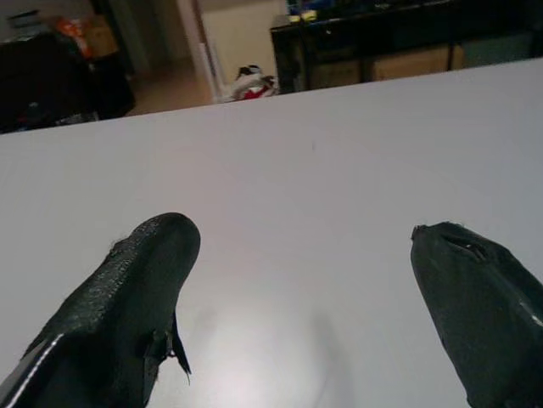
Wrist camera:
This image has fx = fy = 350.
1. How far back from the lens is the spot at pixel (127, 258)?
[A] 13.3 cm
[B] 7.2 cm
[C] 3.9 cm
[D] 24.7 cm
[B] 7.2 cm
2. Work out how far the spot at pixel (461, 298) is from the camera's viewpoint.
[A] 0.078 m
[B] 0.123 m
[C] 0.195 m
[A] 0.078 m
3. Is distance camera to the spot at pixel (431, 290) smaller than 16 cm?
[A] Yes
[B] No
[A] Yes
